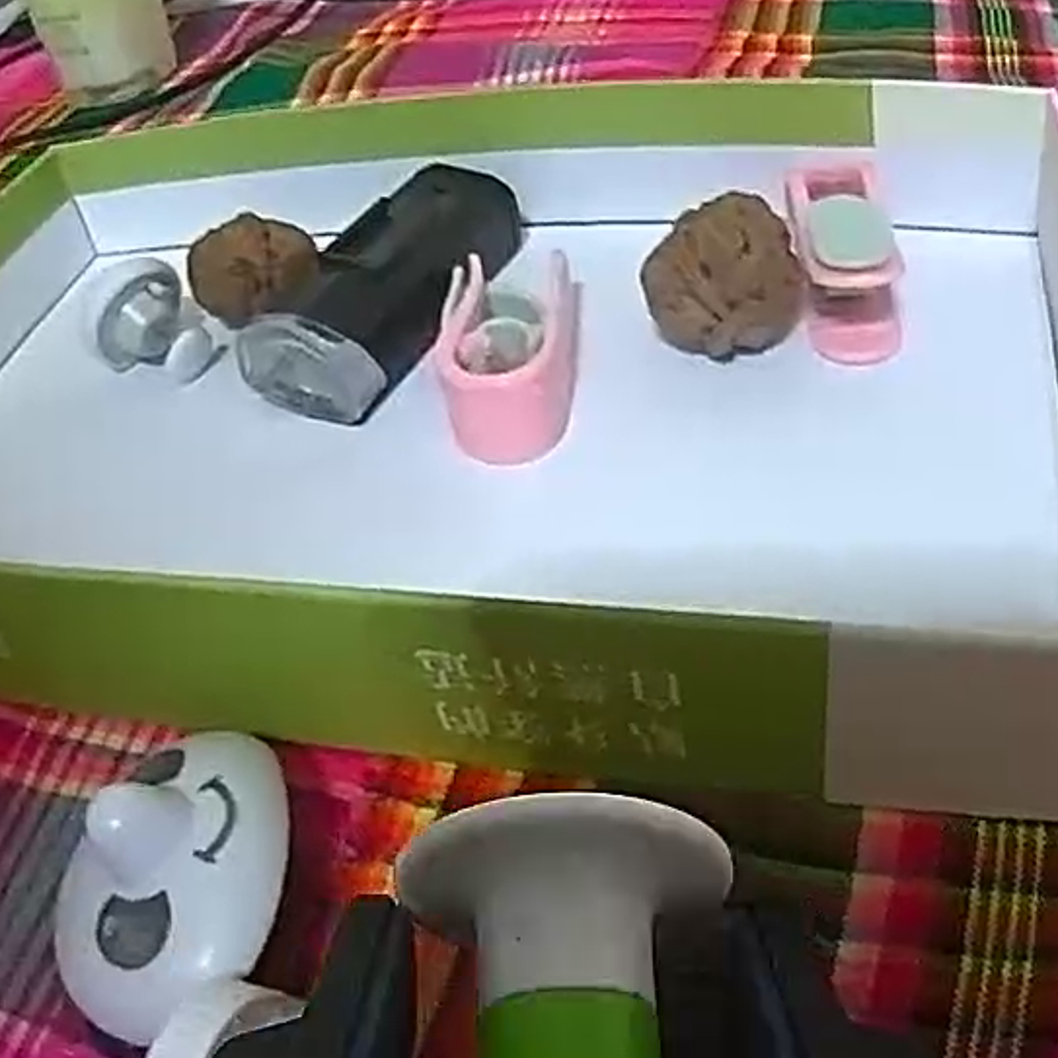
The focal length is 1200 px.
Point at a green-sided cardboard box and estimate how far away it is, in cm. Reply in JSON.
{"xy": [778, 567], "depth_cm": 18.3}
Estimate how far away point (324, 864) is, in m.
0.162
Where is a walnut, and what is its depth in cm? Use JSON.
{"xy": [723, 287], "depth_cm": 20.4}
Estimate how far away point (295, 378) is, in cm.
22.2
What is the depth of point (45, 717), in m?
0.188
